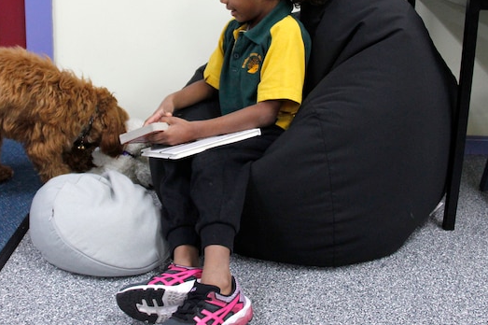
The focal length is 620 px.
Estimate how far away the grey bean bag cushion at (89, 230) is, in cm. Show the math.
Edge pixels: (28, 224), (160, 224)
True size ≈ 36.1 cm
Size in the image = 160 - 28 = 132 px
Distance = focal length × true size / size in the image = 620 × 36.1 / 132 = 169.6 cm
